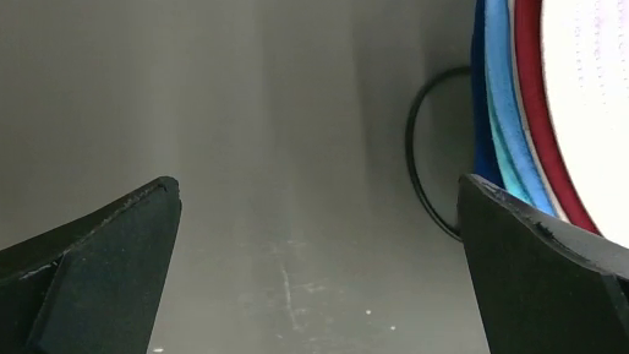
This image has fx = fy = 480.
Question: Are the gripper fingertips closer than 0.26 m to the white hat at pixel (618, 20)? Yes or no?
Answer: yes

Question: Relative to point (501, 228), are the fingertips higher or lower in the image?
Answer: higher

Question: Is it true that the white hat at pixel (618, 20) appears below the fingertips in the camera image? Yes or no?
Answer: no

